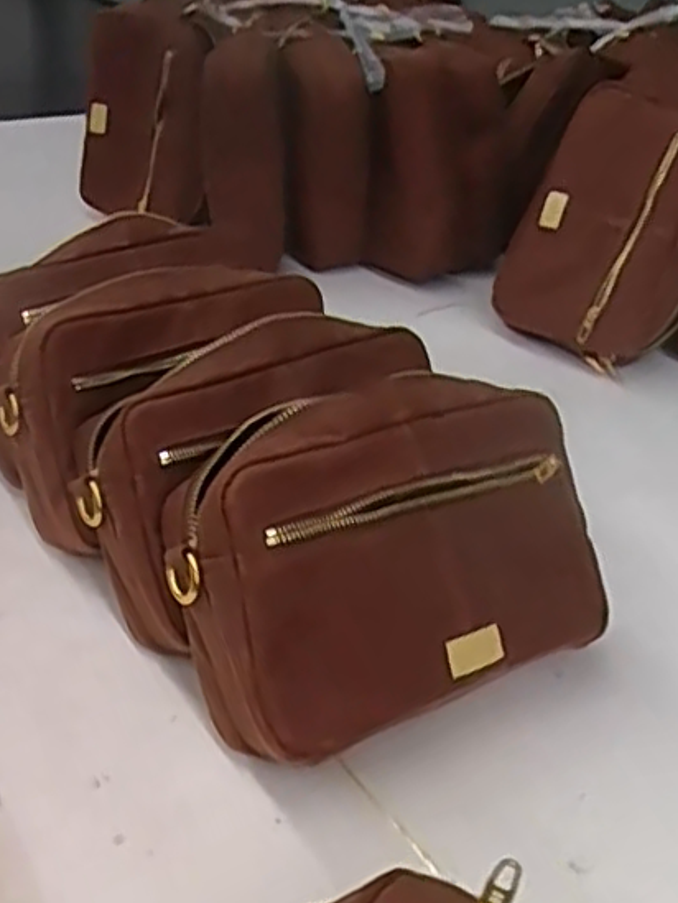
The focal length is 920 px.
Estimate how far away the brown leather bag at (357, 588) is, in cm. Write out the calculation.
Opposite edges: (170, 597), (570, 465)
Real size ≈ 18.2 cm
Apparent size = √((570 - 170)² + (597 - 465)²) = 421 px
Distance from the camera = focal length × real size / apparent size = 920 × 18.2 / 421 = 39.8 cm
